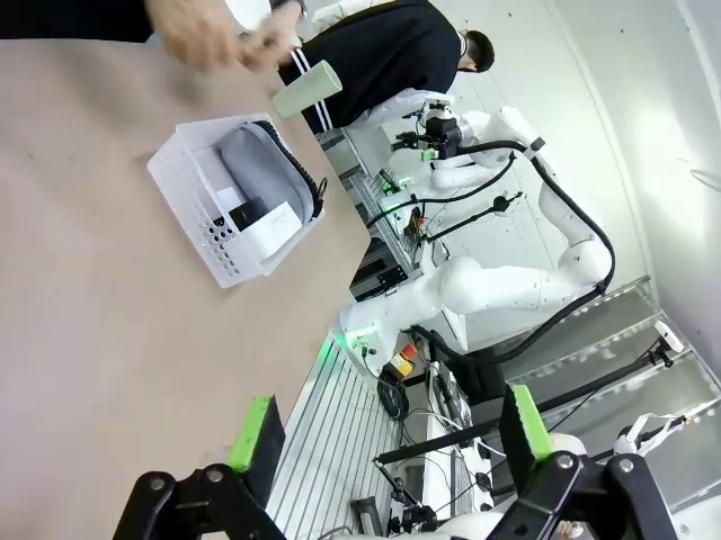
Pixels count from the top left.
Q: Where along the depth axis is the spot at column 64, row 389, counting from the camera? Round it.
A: The spot at column 64, row 389 lies at roughly 0.3 m from the camera.
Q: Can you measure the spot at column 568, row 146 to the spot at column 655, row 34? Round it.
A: The spot at column 568, row 146 and the spot at column 655, row 34 sit about 1.3 m from each other.
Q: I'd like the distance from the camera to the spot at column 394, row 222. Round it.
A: The distance between the lens and the spot at column 394, row 222 is 2.2 m.
